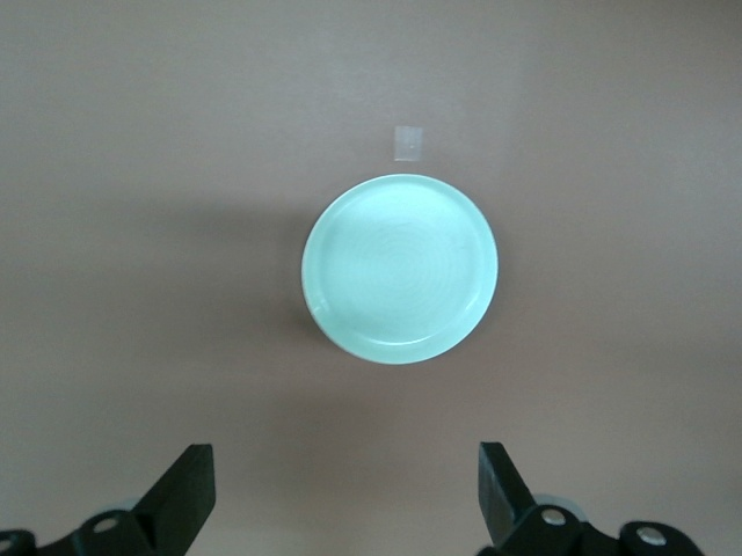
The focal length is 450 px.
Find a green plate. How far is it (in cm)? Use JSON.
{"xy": [400, 260], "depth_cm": 43.4}
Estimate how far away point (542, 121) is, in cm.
41.0
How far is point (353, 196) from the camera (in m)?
0.41
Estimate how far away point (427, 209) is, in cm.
42.1
